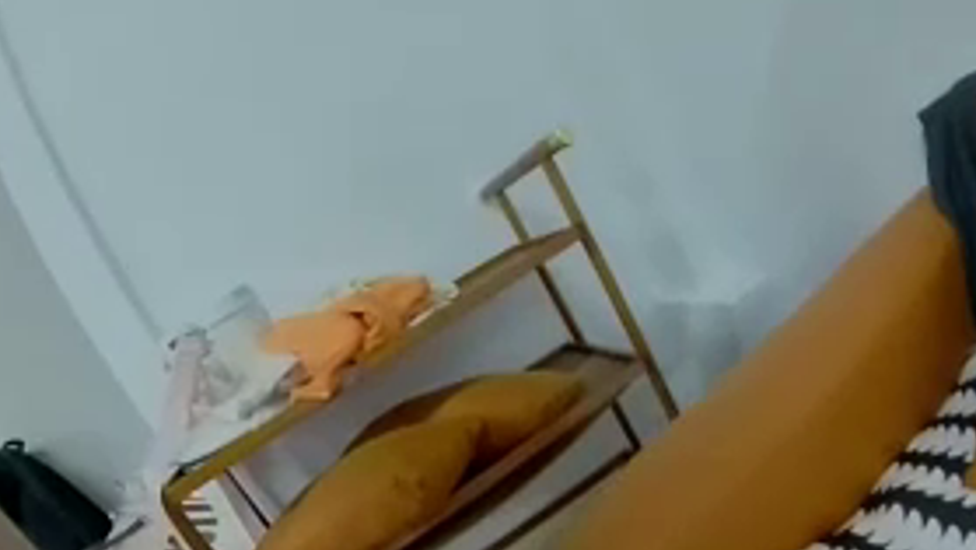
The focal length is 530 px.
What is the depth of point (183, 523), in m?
0.588
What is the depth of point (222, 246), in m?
0.868
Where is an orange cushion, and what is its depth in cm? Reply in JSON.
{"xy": [390, 485], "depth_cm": 62.4}
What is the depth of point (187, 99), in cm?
82.5
